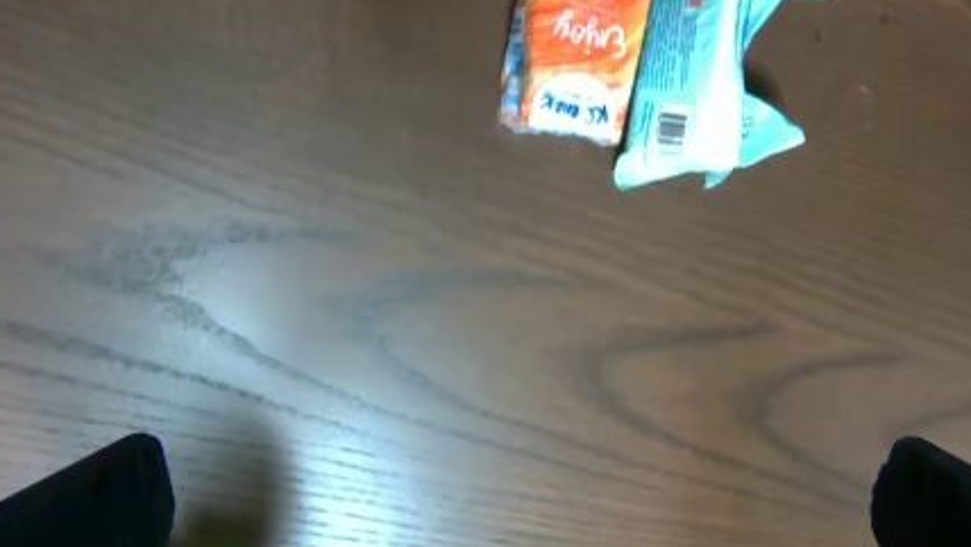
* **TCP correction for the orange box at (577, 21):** right 2.3cm, then up 1.2cm
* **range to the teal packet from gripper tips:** 24.3cm
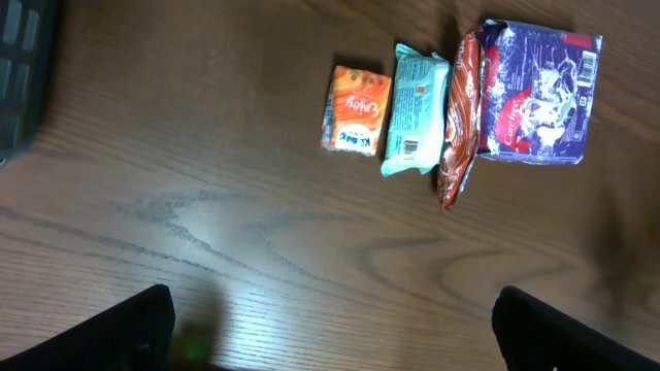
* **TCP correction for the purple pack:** right 19.3cm, then up 3.6cm
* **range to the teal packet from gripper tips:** 24.7cm
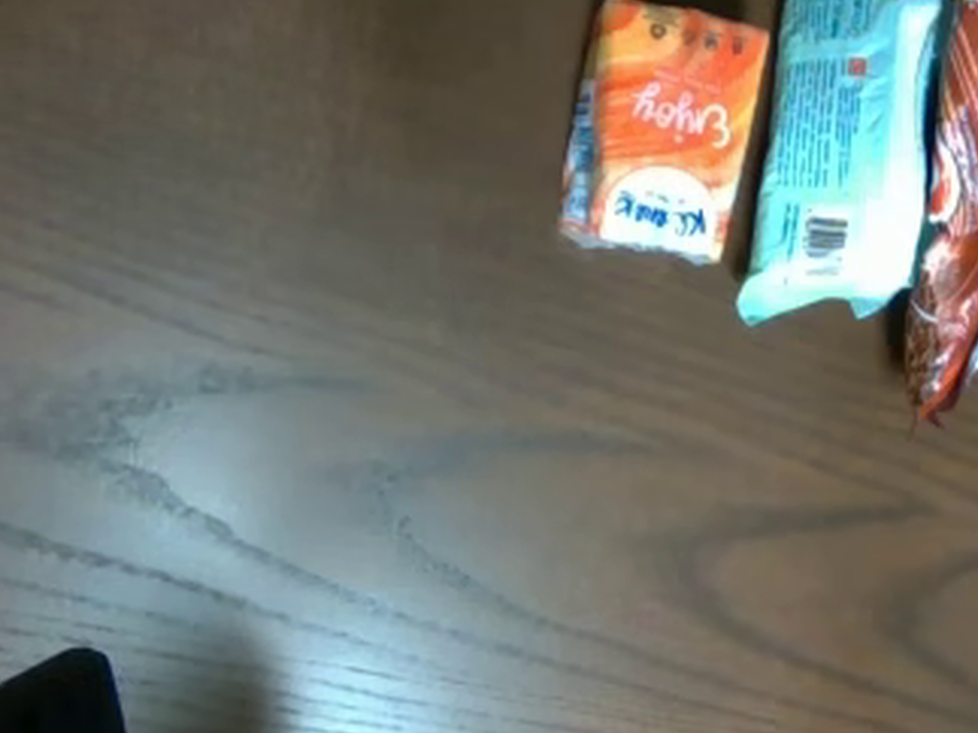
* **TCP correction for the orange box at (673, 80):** right 2.6cm, then up 1.7cm
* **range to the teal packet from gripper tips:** 24.6cm
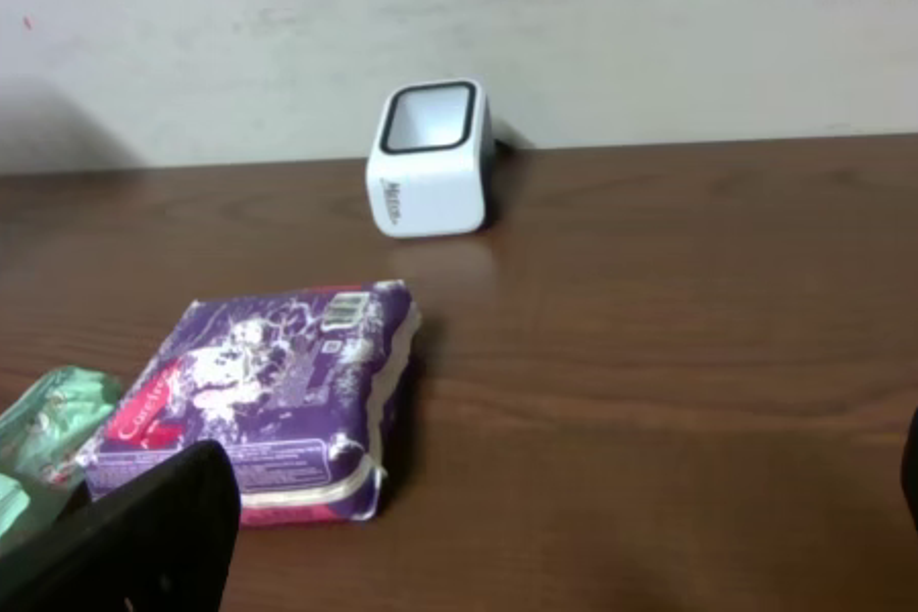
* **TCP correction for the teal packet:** left 24.3cm, then down 15.1cm
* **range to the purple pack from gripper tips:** 24.2cm
